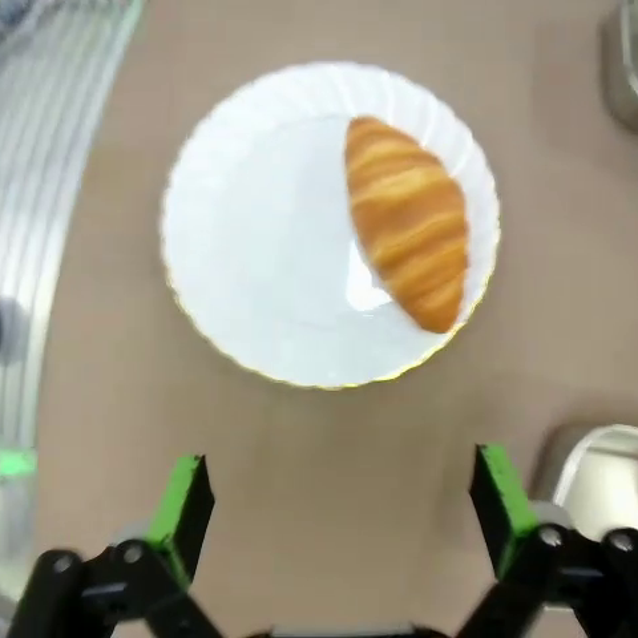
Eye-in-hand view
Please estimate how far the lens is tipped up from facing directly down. 5 degrees
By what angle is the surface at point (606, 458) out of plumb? 88 degrees
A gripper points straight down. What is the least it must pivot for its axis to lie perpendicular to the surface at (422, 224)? 19 degrees
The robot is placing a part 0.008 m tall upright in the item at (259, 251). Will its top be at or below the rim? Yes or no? yes
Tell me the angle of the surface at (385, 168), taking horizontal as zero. 27 degrees
